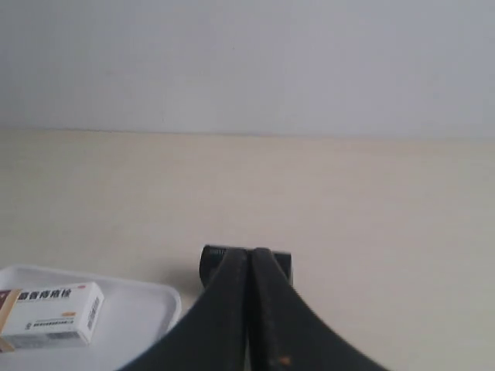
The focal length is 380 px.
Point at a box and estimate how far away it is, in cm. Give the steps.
Position in the image: (57, 316)
Endpoints: (48, 288), (53, 347)
Size in pixels = sqrt((53 - 48)^2 + (347 - 288)^2) = 59 px
True size: about 6.2 cm
Distance from the camera = focal length * true size / size in pixels = 380 * 6.2 / 59 = 39.9 cm
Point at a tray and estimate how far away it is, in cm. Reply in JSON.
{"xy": [140, 311], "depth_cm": 42.8}
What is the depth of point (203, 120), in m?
0.70
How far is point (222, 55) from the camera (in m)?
0.60
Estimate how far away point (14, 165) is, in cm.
70.4
